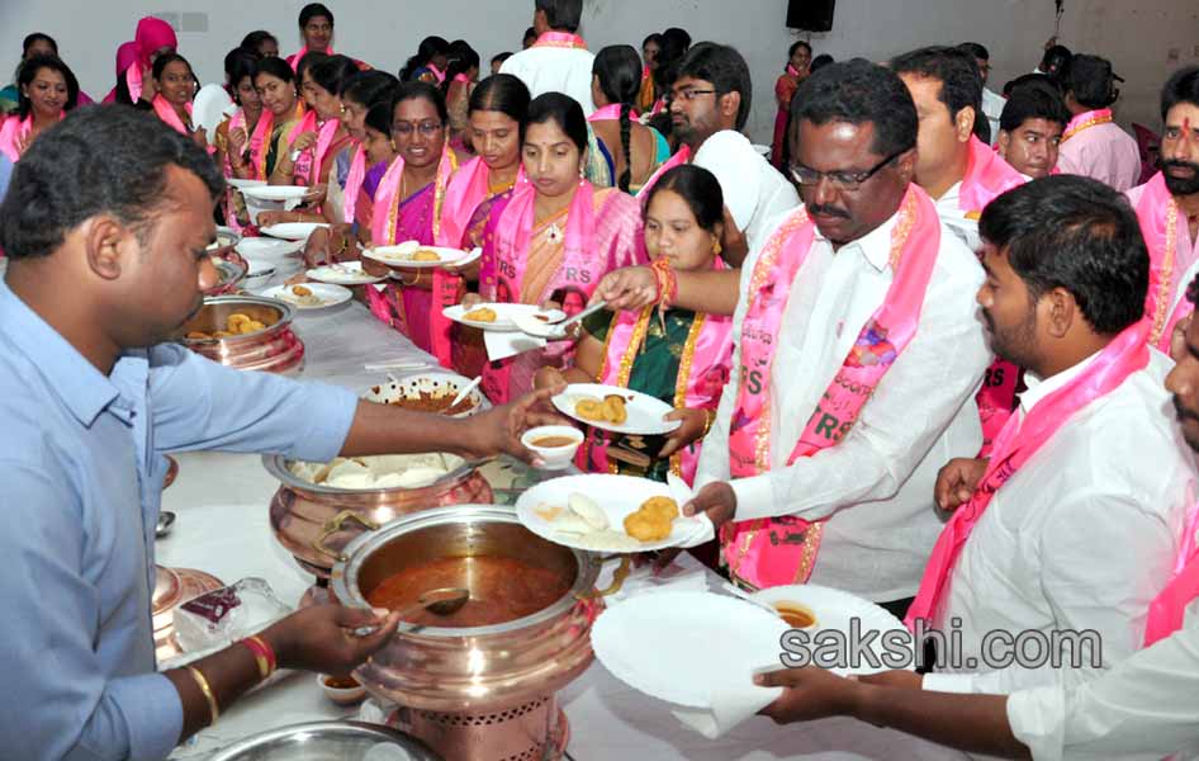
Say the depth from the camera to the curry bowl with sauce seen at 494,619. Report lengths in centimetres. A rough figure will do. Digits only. 203
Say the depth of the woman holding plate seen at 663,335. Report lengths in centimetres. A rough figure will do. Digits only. 315
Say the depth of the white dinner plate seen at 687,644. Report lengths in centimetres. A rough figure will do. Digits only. 200
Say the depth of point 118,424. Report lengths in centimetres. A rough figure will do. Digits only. 186
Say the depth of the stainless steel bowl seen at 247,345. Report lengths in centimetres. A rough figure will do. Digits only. 301
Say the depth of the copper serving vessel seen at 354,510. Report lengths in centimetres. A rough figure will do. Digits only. 223
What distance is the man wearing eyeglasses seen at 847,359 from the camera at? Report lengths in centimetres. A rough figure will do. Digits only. 256
